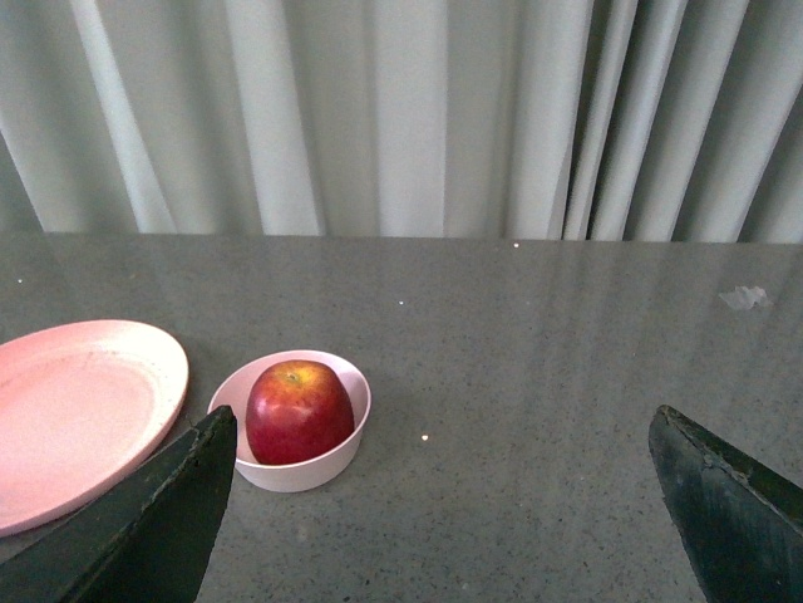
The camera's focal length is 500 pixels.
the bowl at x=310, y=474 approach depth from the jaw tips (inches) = 7
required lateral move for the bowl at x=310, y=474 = left
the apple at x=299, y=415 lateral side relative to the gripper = left
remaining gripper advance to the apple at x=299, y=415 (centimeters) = 18
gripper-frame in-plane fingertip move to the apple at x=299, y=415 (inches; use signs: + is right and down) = -3, 6
